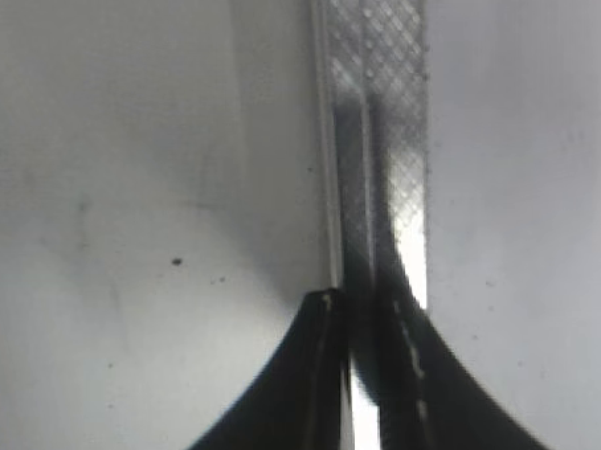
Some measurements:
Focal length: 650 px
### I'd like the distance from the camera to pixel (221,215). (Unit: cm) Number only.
11.6

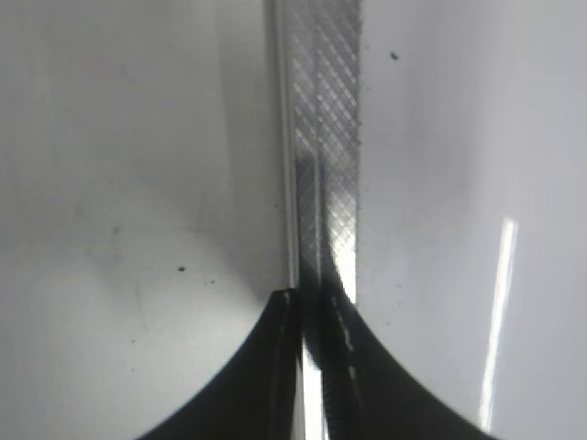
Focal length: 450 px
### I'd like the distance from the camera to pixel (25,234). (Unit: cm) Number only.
11.0

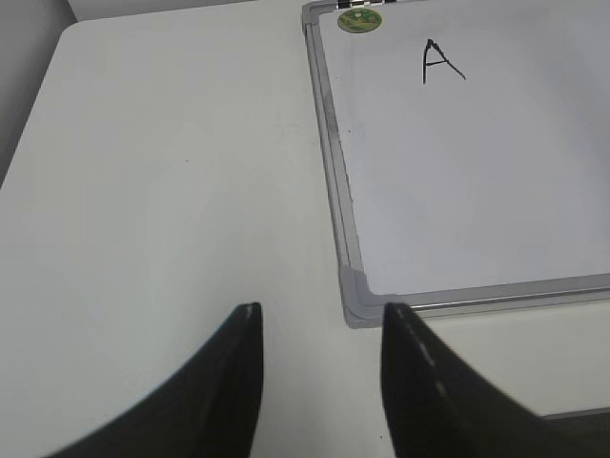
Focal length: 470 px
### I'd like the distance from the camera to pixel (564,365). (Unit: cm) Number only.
33.6

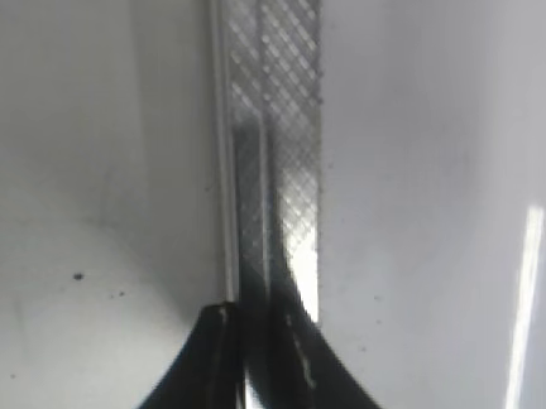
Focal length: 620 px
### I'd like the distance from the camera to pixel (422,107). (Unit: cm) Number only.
11.5

